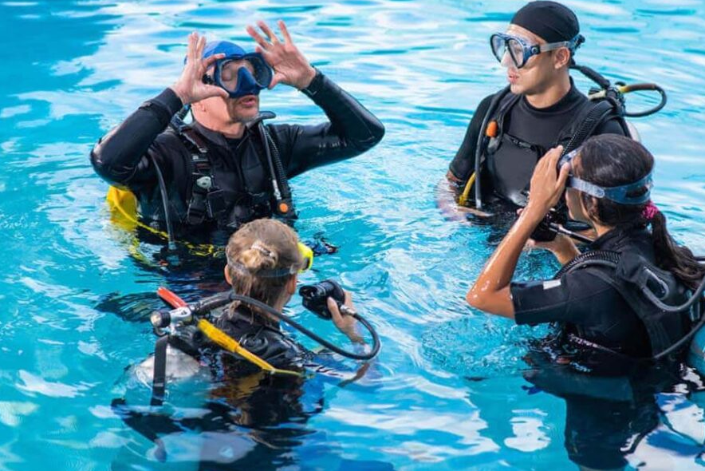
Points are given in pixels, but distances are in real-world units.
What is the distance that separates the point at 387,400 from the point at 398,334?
0.58m

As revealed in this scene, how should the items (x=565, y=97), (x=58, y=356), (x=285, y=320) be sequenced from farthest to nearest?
(x=565, y=97), (x=58, y=356), (x=285, y=320)

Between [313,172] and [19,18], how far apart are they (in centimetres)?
469

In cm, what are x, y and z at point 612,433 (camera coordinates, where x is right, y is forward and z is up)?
(101, 394, -77)

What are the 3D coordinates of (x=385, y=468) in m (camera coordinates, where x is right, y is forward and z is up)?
(0.13, 4.02, -0.92)

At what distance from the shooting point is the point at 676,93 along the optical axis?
843 cm

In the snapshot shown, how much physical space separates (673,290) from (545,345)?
0.73 m

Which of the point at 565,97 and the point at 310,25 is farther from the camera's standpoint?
the point at 310,25

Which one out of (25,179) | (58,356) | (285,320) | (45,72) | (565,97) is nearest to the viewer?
(285,320)

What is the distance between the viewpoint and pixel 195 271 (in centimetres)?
505

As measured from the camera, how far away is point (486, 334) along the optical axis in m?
4.86

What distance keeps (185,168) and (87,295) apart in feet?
2.78

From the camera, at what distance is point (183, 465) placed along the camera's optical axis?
3.87 metres

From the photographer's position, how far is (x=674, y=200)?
21.4ft

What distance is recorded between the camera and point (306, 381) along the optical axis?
388cm

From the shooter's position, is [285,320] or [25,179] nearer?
[285,320]

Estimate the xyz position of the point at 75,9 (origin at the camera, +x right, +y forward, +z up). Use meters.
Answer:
(-2.80, 10.32, 2.29)

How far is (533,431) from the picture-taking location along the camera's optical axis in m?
4.26

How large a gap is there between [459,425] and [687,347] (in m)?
0.98

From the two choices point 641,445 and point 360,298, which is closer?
point 641,445

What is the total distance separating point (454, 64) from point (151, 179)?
15.6ft

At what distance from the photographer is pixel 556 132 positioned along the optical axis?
5490 mm

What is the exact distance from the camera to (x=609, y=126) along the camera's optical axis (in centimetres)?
527
